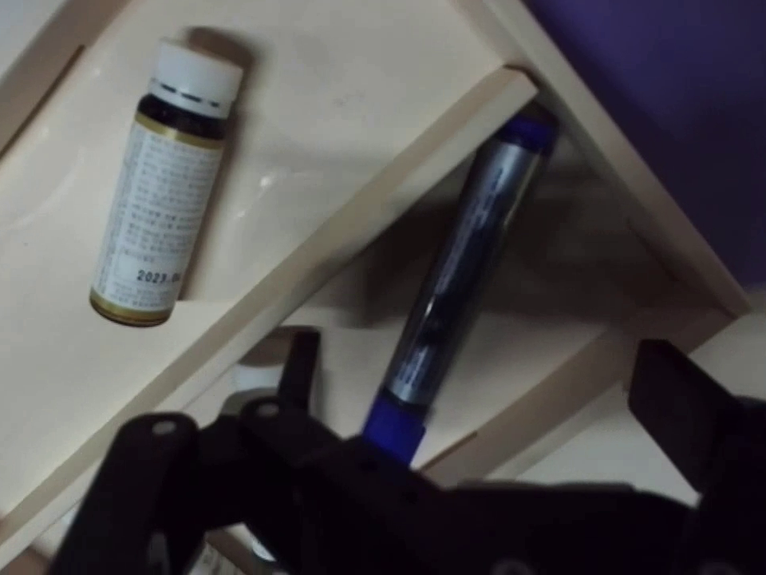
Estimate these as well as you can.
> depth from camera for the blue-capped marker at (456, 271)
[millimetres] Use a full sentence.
The blue-capped marker at (456, 271) appears at a camera distance of 170mm.
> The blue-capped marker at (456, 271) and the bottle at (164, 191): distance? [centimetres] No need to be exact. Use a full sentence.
A straight line from the blue-capped marker at (456, 271) to the bottle at (164, 191) would be 8cm long.
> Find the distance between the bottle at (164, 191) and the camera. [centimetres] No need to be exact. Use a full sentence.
From where the picture was taken, the bottle at (164, 191) is about 15cm away.
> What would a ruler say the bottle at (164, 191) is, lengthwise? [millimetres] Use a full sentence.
The overall length of the bottle at (164, 191) works out to 77mm.
